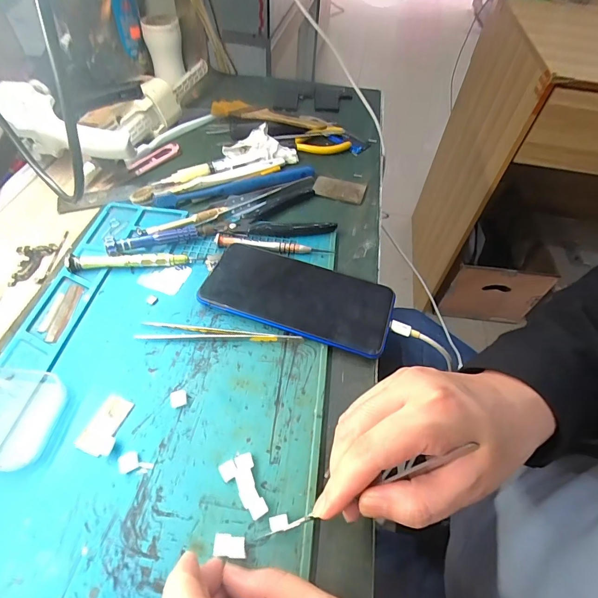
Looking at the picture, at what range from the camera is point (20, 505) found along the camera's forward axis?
0.216 metres

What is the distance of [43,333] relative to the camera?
0.290 m

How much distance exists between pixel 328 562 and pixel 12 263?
1.202ft

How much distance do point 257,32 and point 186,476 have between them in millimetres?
1272

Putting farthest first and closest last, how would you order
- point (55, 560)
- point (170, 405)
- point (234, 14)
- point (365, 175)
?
point (234, 14), point (365, 175), point (170, 405), point (55, 560)

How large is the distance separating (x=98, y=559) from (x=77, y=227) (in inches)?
11.87

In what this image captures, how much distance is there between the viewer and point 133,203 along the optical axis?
1.272 feet

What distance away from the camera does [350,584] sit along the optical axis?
20.4 centimetres

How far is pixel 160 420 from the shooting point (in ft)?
0.831

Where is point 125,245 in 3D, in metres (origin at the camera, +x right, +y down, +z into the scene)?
(-0.159, -0.049, 0.329)

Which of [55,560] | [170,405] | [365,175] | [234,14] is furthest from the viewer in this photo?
[234,14]

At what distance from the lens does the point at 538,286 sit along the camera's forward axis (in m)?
1.111

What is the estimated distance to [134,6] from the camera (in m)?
0.513

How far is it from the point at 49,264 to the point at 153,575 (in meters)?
0.281

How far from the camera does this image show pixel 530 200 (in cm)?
129.9

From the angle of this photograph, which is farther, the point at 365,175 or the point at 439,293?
the point at 439,293

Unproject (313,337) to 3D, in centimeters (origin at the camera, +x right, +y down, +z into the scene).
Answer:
(1.2, 3.1, 28.9)

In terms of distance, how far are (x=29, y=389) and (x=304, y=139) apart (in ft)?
1.320

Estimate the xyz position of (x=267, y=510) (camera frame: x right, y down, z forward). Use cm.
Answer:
(-1.9, 13.0, 21.9)

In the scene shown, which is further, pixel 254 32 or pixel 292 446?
pixel 254 32

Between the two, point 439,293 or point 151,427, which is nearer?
point 151,427

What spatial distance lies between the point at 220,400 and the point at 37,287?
20.7cm

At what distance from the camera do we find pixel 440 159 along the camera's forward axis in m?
1.180
